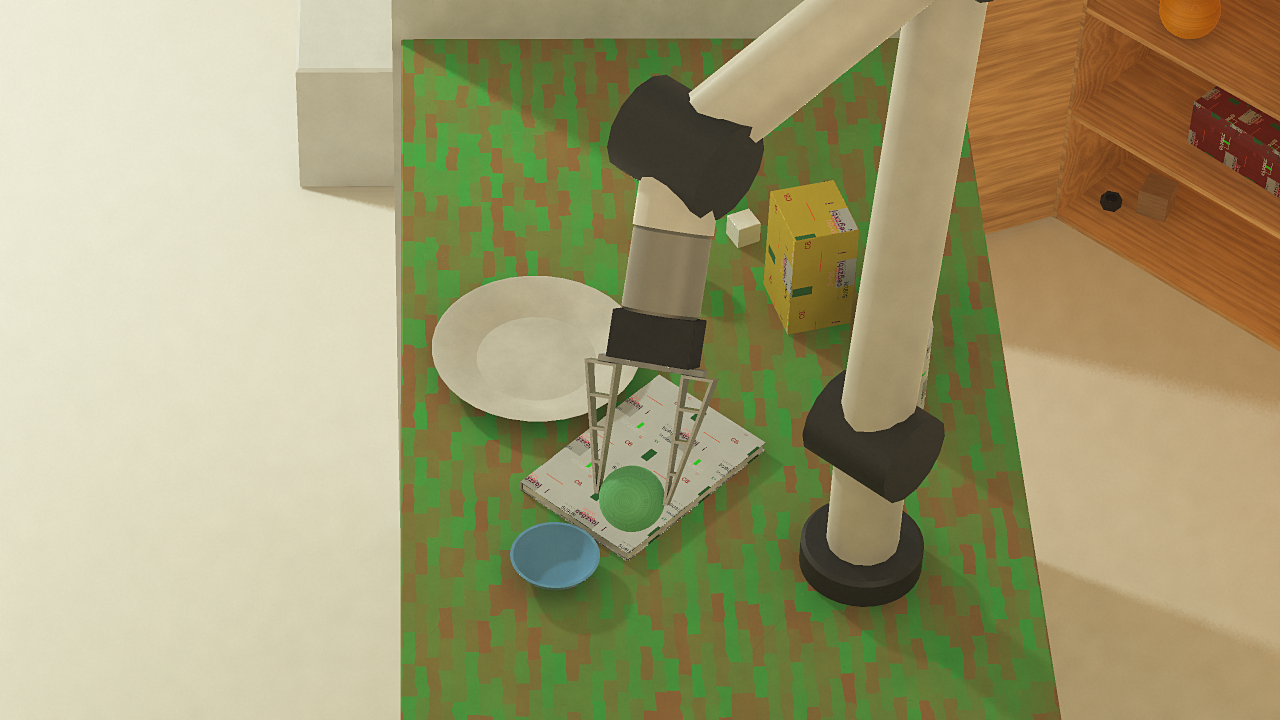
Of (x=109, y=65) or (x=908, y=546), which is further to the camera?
(x=109, y=65)

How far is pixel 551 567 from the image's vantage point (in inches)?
146.76

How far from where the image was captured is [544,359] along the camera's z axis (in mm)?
3932

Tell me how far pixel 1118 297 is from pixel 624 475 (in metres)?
2.008

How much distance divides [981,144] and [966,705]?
163.5cm

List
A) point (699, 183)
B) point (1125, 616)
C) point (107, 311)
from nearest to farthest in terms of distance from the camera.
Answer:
1. point (699, 183)
2. point (1125, 616)
3. point (107, 311)

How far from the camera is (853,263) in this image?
154.74 inches

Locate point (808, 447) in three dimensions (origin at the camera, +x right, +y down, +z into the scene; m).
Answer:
(0.157, 0.082, 3.634)

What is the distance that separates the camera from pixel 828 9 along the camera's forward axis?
3239 millimetres

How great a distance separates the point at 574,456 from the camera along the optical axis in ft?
12.548

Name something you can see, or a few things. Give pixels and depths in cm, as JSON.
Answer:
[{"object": "plate", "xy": [527, 347], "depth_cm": 394.4}, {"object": "block", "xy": [743, 228], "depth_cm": 405.0}]

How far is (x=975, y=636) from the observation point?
3687 mm

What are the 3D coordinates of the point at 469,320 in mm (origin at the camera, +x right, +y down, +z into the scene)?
(-174, -40, 3957)

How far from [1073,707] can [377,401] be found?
0.990 metres

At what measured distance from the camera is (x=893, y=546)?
370.3 centimetres

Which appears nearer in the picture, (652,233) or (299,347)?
(652,233)

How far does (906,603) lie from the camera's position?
3714mm

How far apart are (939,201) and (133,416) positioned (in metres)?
1.816
